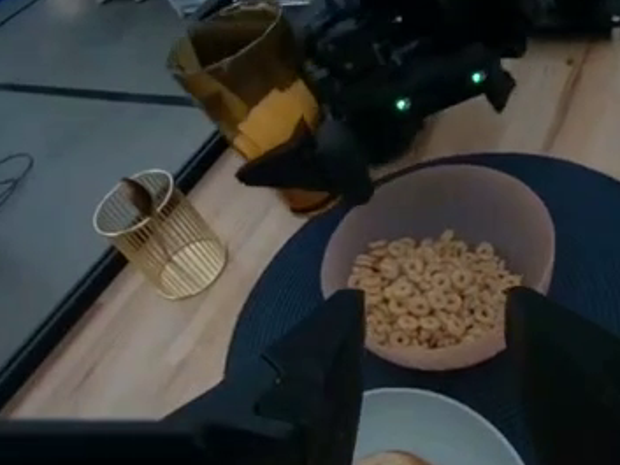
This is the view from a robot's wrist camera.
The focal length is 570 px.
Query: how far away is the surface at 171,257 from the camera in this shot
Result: 21.7 inches
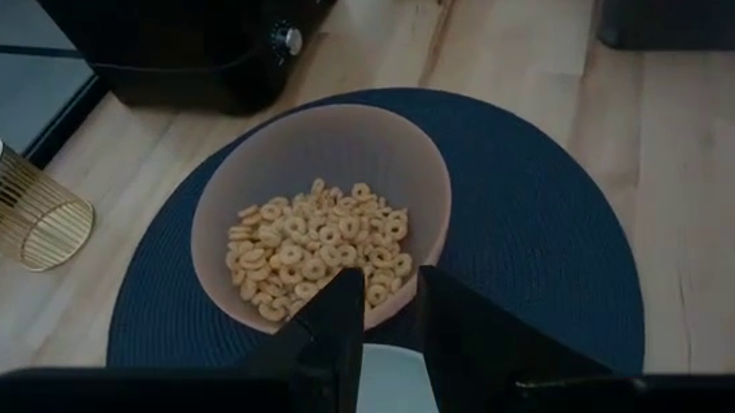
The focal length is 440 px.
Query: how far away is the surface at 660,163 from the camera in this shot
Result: 12.7 inches
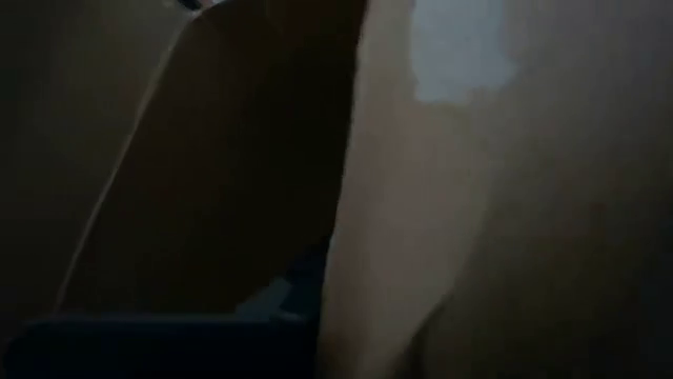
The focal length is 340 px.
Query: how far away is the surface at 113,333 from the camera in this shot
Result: 1.4 inches
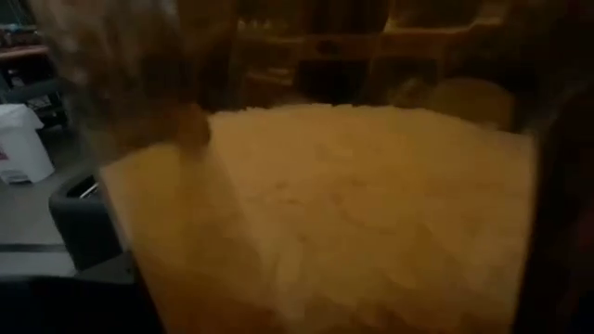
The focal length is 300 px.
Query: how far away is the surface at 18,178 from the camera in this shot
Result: 96.4 inches
